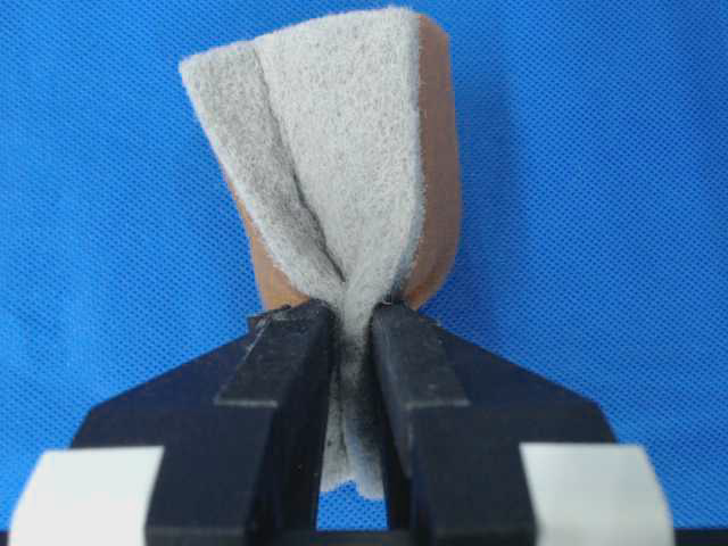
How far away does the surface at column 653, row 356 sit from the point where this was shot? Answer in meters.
About 0.194 meters.
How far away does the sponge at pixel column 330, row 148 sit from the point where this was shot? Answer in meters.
About 0.155 meters.
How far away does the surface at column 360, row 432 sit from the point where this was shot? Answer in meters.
About 0.153 meters.
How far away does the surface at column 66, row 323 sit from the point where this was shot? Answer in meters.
About 0.185 meters.
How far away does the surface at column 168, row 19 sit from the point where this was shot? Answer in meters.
About 0.192 meters.
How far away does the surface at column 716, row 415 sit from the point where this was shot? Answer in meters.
About 0.194 meters.
